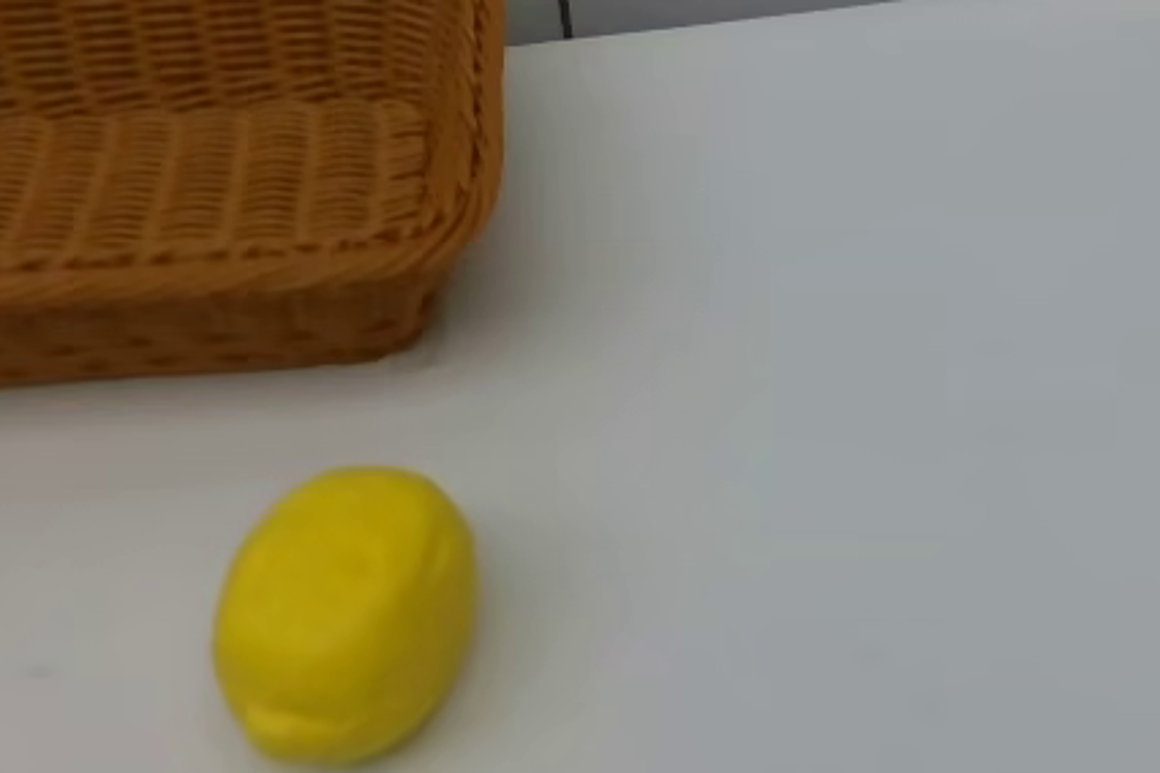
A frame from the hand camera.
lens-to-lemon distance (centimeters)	40.3
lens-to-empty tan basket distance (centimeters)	61.7
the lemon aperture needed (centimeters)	6.7
